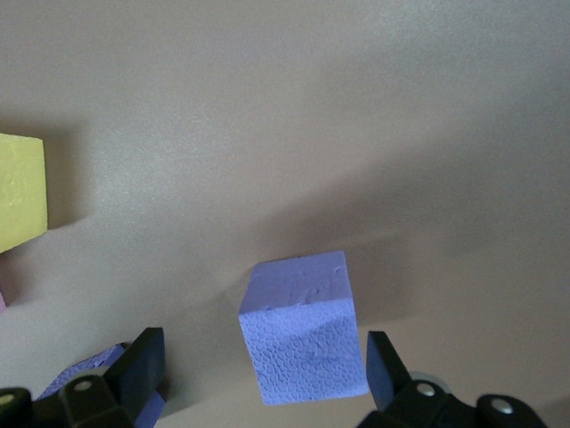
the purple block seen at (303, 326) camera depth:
173 millimeters
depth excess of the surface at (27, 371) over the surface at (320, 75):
77 millimeters
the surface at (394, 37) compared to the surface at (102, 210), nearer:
the surface at (394, 37)
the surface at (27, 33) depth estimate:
198 millimeters
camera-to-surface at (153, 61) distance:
198 millimeters
